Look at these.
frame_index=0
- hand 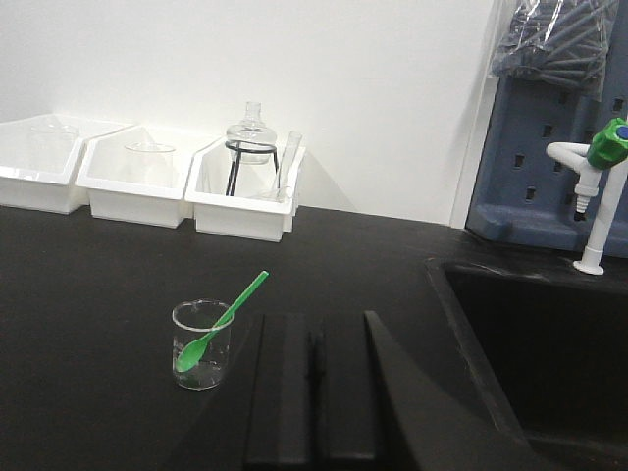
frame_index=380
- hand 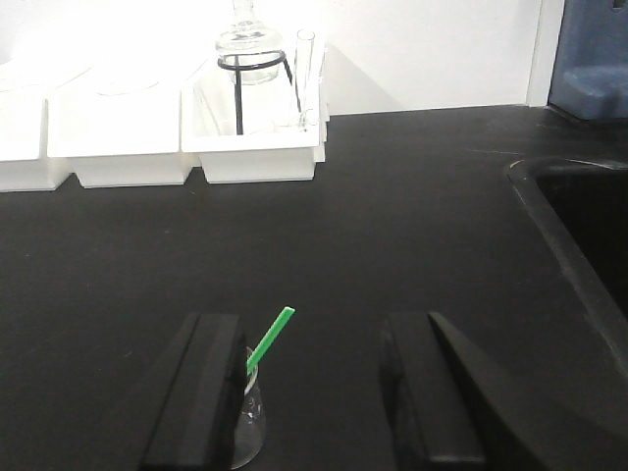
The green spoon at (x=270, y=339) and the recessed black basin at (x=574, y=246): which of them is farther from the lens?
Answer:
Seen from the camera, of the green spoon at (x=270, y=339) and the recessed black basin at (x=574, y=246) the further one is the recessed black basin.
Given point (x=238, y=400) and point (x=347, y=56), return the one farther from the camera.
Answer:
Given point (x=238, y=400) and point (x=347, y=56), the farther one from the lens is point (x=347, y=56).
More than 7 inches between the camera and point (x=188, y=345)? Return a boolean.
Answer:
false
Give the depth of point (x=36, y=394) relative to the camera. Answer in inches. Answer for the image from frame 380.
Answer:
Seen from the camera, point (x=36, y=394) lies at a depth of 14 inches.
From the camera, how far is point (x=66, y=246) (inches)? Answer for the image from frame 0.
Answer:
The distance between the lens and point (x=66, y=246) is 25 inches.
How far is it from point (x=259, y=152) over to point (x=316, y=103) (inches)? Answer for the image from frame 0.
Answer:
A straight line from point (x=259, y=152) to point (x=316, y=103) would be 8 inches long.
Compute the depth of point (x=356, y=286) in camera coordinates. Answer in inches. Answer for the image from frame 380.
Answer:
From where the picture was taken, point (x=356, y=286) is about 16 inches away.
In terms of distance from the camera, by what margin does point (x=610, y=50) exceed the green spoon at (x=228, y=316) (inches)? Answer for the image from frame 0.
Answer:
Along the optical axis, point (x=610, y=50) lies beyond the green spoon at (x=228, y=316) by 15 inches.
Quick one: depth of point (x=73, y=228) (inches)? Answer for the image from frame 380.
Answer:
The camera's distance to point (x=73, y=228) comes out to 21 inches.
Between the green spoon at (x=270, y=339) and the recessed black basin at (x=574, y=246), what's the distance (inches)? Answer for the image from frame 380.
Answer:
The Euclidean distance from the green spoon at (x=270, y=339) to the recessed black basin at (x=574, y=246) measures 12 inches.
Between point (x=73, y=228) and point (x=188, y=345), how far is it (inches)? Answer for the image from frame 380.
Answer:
The vector from point (x=188, y=345) to point (x=73, y=228) has a length of 19 inches.
